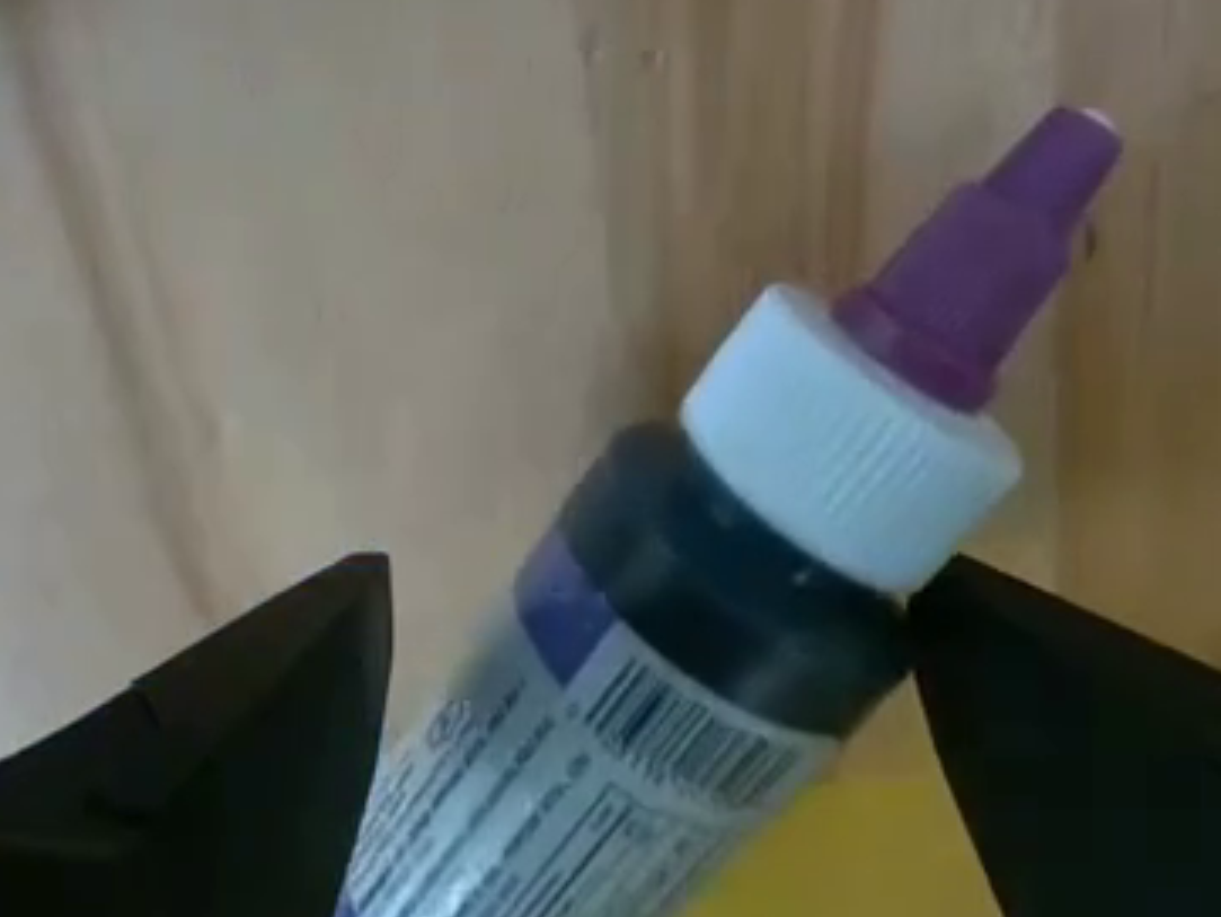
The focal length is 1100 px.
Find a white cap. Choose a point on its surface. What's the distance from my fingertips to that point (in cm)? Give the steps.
Where the fingertips would meet: at (663, 591), depth: about 11.0 cm
White cap: at (870, 472), depth: about 8.2 cm
Ahead = object depth - fingertip depth = 8.2 - 11.0 = -2.8 cm
Right of the fingertips: about 1.3 cm
Down from the fingertips: about -1.4 cm
Total distance = sqrt(ahead^2 + right^2 + down^2) = sqrt((-2.8)^2 + 1.3^2 + (-1.4)^2) = 3.4 cm
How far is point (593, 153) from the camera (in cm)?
10.4
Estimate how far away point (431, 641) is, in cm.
12.6
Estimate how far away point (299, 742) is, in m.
0.078
